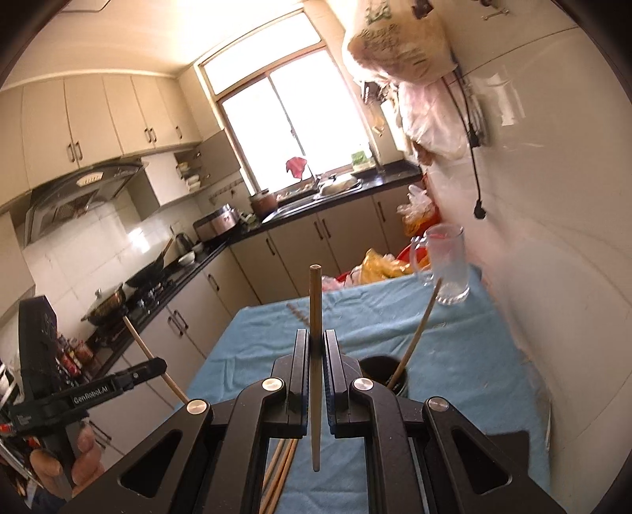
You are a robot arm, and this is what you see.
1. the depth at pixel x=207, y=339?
134 cm.
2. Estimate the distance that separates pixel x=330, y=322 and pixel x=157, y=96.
225 cm.
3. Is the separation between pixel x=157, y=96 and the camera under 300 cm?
Yes.
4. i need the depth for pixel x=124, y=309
107 cm.
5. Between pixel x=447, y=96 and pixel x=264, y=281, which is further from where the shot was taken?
Pixel x=264, y=281.
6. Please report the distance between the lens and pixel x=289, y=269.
175 cm.
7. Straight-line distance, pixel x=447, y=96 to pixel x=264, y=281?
169 cm.
